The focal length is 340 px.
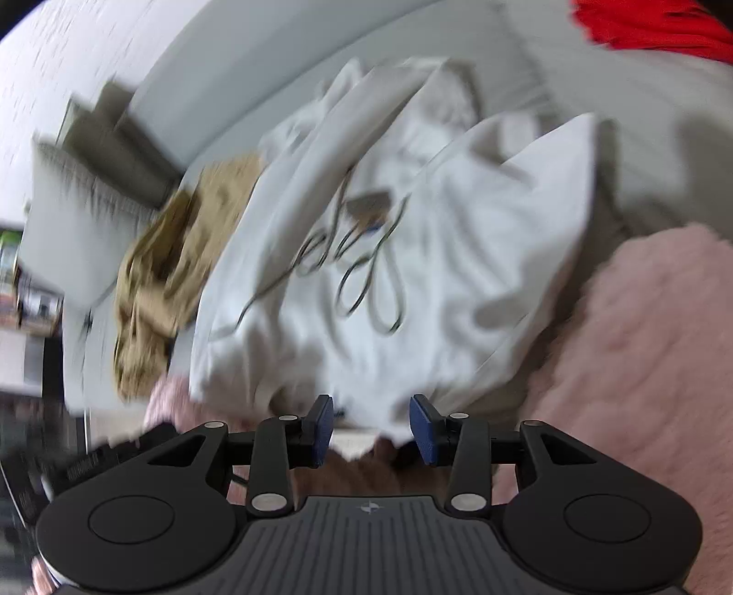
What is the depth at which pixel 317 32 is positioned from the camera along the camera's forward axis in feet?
1.582

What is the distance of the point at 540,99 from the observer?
276mm

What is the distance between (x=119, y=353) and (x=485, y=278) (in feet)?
2.079

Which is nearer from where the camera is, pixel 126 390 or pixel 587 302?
pixel 587 302

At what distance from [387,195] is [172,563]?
0.337 metres

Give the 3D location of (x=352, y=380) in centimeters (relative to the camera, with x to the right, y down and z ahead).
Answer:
(-1.6, 5.3, 28.8)

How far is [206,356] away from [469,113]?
389 mm

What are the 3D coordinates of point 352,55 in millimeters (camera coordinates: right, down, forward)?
(-32, -467, 467)

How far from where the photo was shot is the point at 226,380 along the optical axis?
1.121ft

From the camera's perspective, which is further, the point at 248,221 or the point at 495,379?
the point at 248,221

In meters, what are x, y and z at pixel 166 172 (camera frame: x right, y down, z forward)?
(-0.612, -0.438, 0.812)

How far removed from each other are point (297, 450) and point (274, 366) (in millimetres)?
269

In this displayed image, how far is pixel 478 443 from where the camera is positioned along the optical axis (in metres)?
0.077

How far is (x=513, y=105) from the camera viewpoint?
11.27 inches

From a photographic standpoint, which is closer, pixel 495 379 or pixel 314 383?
pixel 495 379

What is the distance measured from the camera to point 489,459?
7.0 centimetres

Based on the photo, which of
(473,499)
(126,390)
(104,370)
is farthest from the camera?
(104,370)

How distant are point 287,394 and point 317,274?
0.128 m

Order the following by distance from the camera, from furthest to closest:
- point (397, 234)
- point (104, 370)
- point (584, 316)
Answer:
point (104, 370) → point (397, 234) → point (584, 316)

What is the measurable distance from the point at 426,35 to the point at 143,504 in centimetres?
59.2

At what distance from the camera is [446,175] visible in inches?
11.48

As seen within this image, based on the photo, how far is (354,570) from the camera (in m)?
0.040

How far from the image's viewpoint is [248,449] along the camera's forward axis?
0.268 feet
